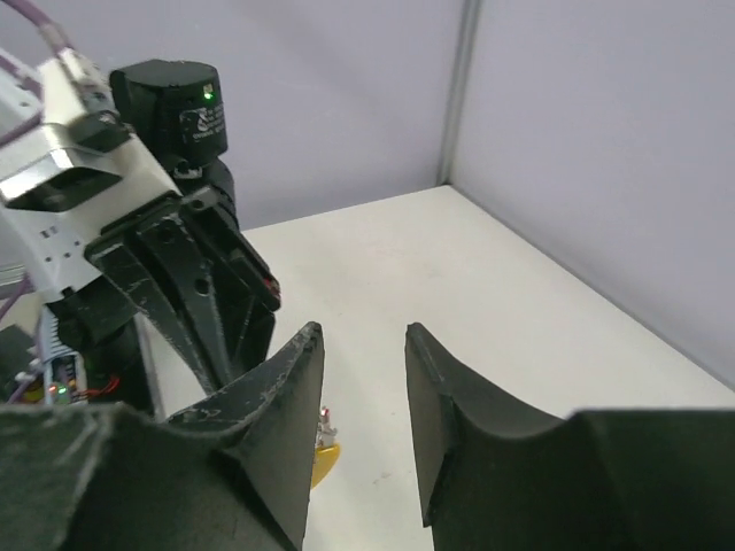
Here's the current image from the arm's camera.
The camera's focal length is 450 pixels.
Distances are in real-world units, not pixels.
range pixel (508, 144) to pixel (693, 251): 0.398 m.
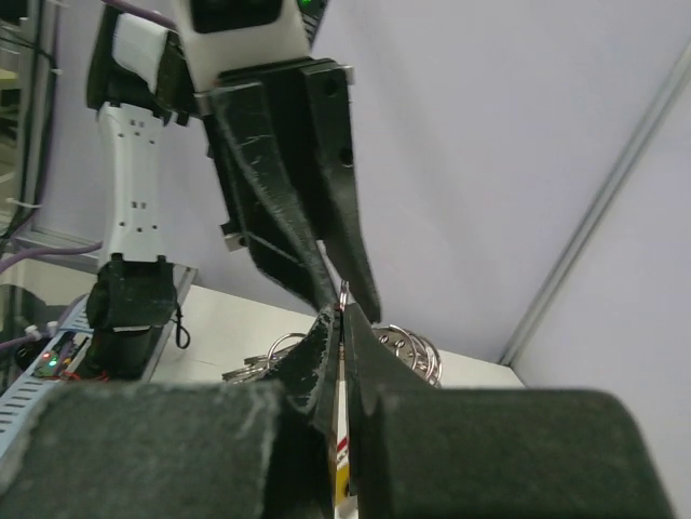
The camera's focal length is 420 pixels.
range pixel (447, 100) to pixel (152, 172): 0.513 m.
